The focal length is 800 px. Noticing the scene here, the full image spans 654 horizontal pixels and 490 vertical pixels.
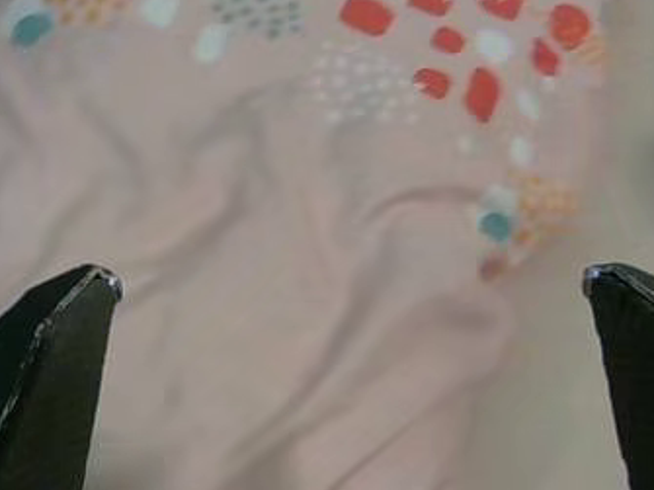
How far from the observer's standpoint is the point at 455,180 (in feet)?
1.32

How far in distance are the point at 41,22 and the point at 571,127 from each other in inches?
12.21

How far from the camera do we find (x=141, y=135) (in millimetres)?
387

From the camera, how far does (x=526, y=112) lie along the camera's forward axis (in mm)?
454

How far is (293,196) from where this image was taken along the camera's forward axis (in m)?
0.38

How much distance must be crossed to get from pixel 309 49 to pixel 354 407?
0.19m

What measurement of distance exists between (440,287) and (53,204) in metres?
0.19

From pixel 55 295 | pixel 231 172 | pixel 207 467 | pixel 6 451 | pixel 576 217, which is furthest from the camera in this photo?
pixel 576 217

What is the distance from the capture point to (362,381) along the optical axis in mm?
348

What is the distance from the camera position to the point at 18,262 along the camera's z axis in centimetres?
35.4

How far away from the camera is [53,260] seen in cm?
35.5

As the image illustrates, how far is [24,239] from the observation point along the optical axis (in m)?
0.36

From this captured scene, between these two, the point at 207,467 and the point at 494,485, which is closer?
the point at 207,467

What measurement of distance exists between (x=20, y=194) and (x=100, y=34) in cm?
10.1

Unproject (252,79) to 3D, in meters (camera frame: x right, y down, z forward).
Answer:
(-0.038, -0.087, 0.409)

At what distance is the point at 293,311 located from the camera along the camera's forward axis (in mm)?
354

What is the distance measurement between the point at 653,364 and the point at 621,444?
1.4 cm

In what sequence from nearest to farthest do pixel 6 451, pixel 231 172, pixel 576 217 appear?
1. pixel 6 451
2. pixel 231 172
3. pixel 576 217

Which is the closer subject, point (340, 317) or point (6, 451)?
point (6, 451)

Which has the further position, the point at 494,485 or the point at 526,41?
the point at 526,41

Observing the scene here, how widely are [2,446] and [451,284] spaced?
31.9 centimetres

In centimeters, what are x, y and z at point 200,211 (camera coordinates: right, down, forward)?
(-5.9, -1.6, 37.1)

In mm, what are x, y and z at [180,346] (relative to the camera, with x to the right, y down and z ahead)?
(-63, 43, 341)
